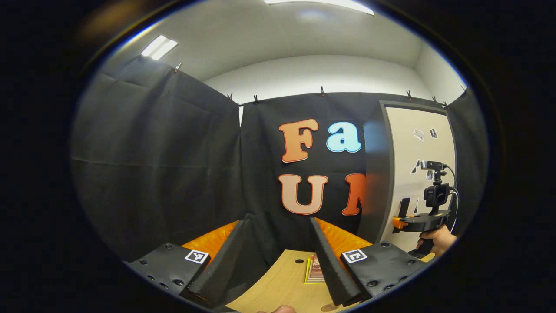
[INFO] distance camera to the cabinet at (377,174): 0.462 m.
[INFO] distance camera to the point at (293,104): 1.004 m.
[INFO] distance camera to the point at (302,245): 0.826 m.
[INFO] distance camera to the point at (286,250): 0.826 m.
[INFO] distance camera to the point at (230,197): 0.845 m.
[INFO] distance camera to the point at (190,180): 0.587 m.
